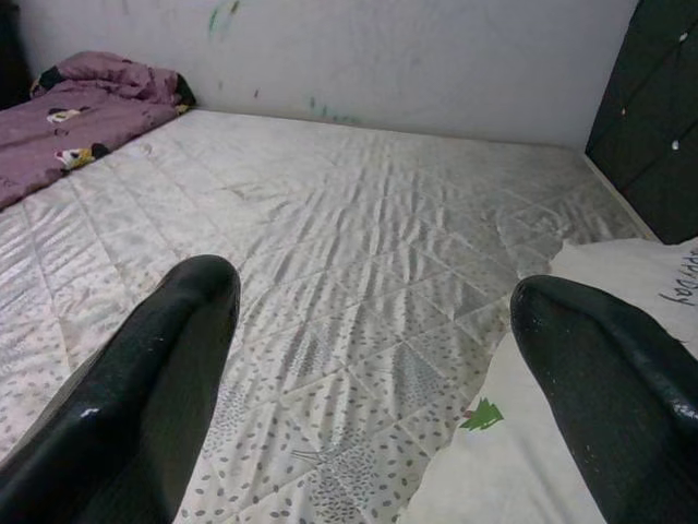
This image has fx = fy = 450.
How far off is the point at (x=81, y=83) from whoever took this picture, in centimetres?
139.6
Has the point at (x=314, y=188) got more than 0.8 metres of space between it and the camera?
yes
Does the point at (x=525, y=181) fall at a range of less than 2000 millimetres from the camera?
yes
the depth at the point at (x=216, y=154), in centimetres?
114.2
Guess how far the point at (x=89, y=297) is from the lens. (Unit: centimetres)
66.0
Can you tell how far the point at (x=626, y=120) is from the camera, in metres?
1.091
